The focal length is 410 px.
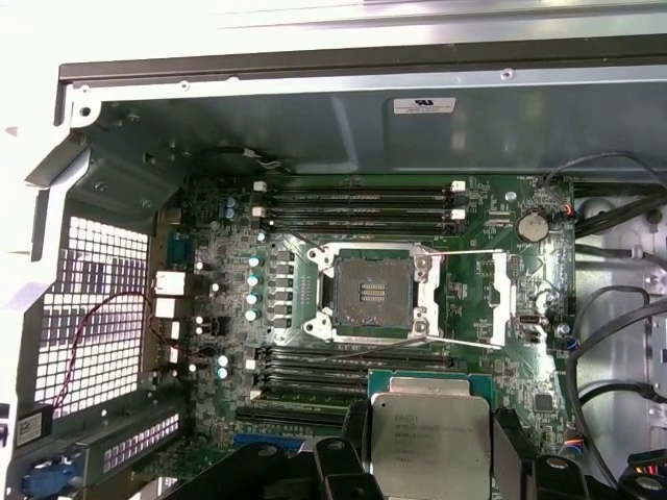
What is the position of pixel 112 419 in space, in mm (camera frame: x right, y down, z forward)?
(-132, 97, 247)

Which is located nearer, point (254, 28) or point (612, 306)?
point (612, 306)

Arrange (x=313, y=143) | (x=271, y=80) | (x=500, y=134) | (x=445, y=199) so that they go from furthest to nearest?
(x=445, y=199), (x=313, y=143), (x=500, y=134), (x=271, y=80)

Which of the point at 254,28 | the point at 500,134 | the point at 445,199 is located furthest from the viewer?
the point at 254,28

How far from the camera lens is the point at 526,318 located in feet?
0.878

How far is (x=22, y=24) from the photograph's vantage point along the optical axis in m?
0.393

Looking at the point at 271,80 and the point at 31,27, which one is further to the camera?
the point at 31,27

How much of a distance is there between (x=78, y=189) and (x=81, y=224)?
23 mm

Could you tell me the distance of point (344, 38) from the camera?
340 mm

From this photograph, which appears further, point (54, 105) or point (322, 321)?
point (322, 321)

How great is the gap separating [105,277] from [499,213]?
0.258m

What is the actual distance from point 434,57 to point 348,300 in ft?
0.577

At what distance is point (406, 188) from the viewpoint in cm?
29.7

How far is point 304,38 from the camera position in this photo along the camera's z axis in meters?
0.345

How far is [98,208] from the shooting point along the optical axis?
22.9 centimetres

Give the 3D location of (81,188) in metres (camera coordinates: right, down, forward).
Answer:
(-0.125, -0.035, 0.205)

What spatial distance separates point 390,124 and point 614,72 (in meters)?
0.100

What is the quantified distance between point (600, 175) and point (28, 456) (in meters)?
0.362

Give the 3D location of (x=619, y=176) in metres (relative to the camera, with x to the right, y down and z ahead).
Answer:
(0.192, -0.054, 0.273)

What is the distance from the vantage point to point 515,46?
0.516 feet

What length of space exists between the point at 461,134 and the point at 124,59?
0.561 feet

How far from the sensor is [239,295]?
0.311 m

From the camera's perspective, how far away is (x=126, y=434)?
0.793ft
